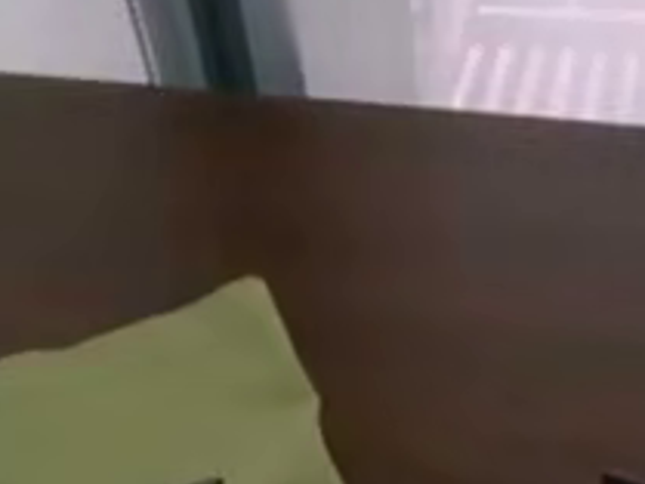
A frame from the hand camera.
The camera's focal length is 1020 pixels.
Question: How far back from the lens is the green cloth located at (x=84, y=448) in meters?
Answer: 0.290 m

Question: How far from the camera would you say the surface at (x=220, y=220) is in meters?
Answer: 0.356 m

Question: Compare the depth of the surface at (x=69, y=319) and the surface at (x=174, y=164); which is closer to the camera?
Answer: The surface at (x=69, y=319)

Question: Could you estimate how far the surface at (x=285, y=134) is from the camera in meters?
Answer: 0.386 m

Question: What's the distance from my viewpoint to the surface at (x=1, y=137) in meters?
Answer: 0.410 m

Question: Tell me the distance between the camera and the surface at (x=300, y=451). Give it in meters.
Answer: 0.273 m

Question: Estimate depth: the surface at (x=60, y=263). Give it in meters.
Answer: 0.351 m

